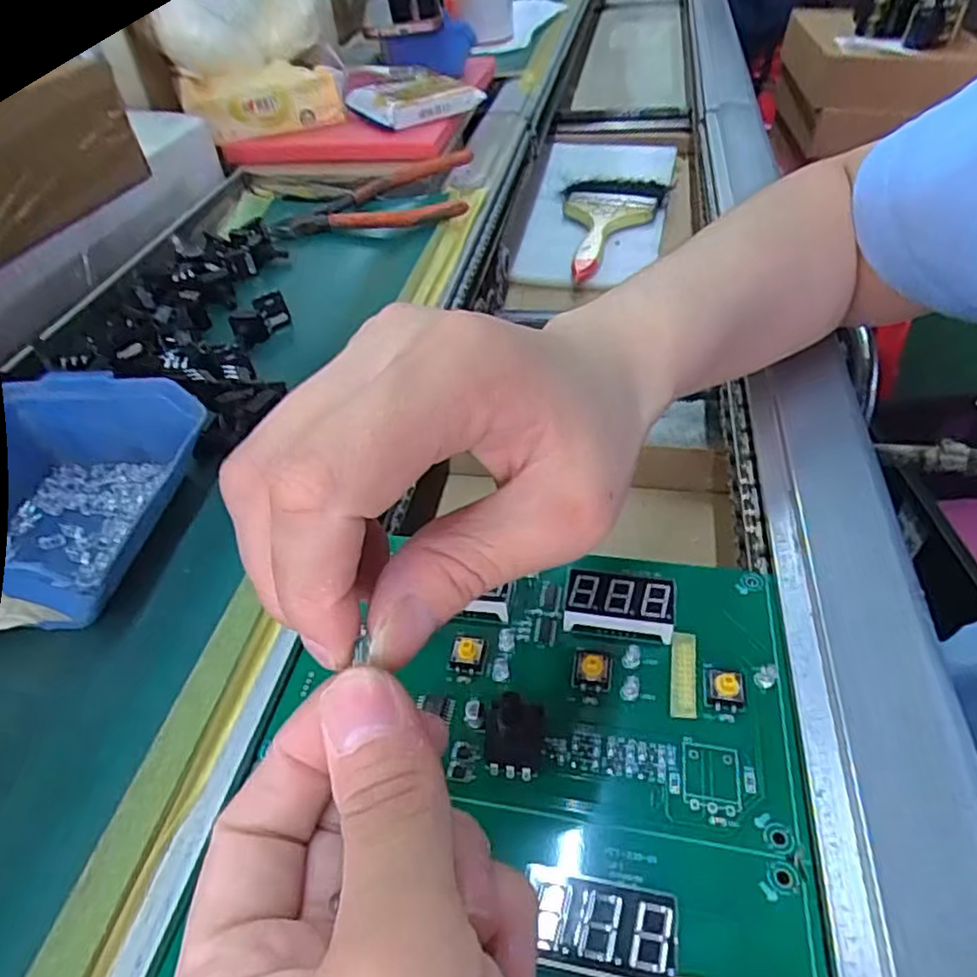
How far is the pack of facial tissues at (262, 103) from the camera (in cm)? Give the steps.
Edge pixels: (184, 112), (343, 90)
Actual size parallel to the image plane ~ 14.0 cm
Size in the image = sqrt((343 - 184)**2 + (112 - 90)**2) = 161 px
Focal length ~ 660 px
Depth = focal length * actual size / size in the image = 660 * 14.0 / 161 = 57.4 cm
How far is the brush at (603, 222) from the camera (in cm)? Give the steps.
Edge pixels: (562, 192), (668, 192)
Actual size parallel to the image plane ~ 10.7 cm
Size in the image = 668 - 562 = 106 px
Depth = focal length * actual size / size in the image = 660 * 10.7 / 106 = 66.6 cm
